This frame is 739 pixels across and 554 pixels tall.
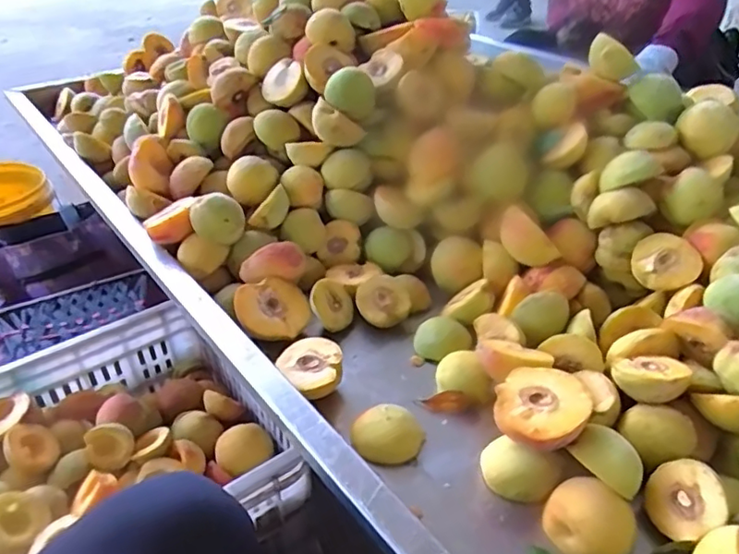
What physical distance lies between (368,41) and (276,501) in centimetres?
58.9

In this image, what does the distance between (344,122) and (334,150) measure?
39 mm

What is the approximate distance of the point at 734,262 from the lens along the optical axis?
0.533 metres

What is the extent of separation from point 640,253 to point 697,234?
6.1 centimetres

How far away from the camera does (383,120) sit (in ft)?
2.367

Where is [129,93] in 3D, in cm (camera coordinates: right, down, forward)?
(-38.4, -29.3, 92.1)

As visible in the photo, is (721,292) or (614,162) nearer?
(721,292)

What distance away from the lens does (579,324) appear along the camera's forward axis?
55.8 cm

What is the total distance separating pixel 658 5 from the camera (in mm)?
1341

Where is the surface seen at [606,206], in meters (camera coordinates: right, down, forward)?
(0.245, -0.073, 0.595)

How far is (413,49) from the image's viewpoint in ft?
2.305

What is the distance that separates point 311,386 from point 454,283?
8.82 inches

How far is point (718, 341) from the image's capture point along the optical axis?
0.484 m

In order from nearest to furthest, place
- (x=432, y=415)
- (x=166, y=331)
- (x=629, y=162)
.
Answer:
(x=432, y=415) < (x=629, y=162) < (x=166, y=331)

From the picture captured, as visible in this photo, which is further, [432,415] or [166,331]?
[166,331]

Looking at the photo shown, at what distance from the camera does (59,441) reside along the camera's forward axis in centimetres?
73.0

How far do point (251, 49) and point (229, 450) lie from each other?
525 mm

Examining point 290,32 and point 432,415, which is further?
point 290,32

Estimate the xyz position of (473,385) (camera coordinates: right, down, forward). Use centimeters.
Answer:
(9.4, 9.9, 52.3)

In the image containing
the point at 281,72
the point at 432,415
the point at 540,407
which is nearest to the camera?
the point at 540,407

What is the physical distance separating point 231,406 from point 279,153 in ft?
1.130

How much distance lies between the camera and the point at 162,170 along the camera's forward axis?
74.6cm

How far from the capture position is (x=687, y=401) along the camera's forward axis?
48.7cm
